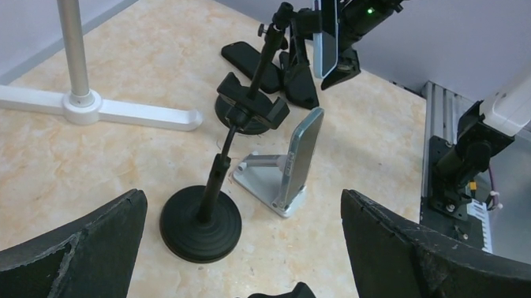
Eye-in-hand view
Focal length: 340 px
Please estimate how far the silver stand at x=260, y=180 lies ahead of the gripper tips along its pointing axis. 23cm.
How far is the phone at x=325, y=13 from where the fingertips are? Close to 37cm.
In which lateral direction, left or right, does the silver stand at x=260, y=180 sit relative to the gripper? Should be right.
